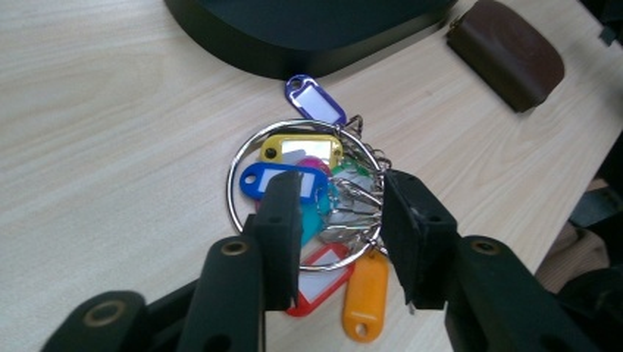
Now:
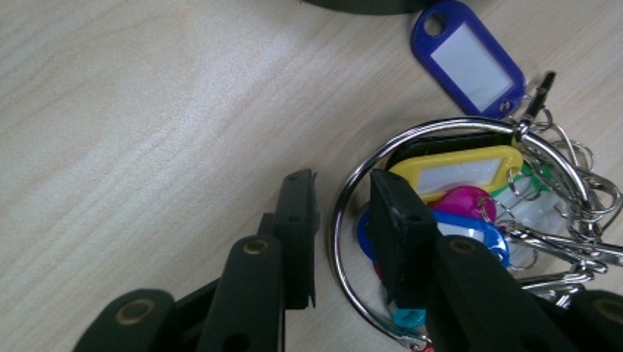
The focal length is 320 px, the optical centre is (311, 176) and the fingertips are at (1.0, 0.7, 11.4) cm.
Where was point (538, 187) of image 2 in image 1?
[361, 173]
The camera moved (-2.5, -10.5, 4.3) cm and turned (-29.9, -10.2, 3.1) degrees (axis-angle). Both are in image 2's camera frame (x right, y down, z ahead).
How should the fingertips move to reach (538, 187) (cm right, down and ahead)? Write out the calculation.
Same point in image 1: (361, 173)
Lens distortion: small
With the camera's turn undone = (361, 173) rotated by (29.9, 10.2, -3.1) degrees = (431, -23)
Shift in y = -23 - 187 = -210 px
Pixels from centre = -23 - 176 = -199 px
Depth = (focal length * move down - pixels from centre * move ahead) / shift = (320 * (-10.5) - (-199) * 4.3) / (-210) = (-3360 - (-855.7)) / (-210) = -2504.3 / (-210) = 11.9 cm
Right of the camera = (x - centre x) * depth / focal length = (538 - 311) * 11.9 / 320 = 8.4 cm
Down from the camera = (y - centre y) * depth / focal length = (187 - 176) * 11.9 / 320 = 0.4 cm
Offset = (right, down, depth) - fingertips = (8.4, 0.4, 11.9) - (1.0, 0.7, 11.4) = (7.4, -0.3, 0.5) cm
Would the fingertips close on that exact spot? no
